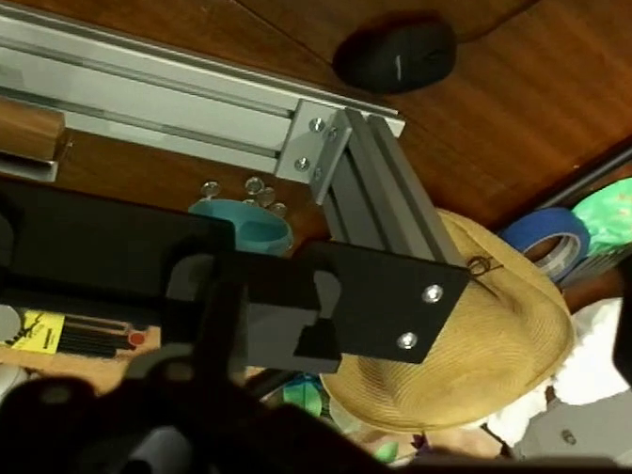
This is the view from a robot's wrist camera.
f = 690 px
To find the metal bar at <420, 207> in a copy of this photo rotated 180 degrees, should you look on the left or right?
left
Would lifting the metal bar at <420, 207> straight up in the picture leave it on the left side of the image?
no
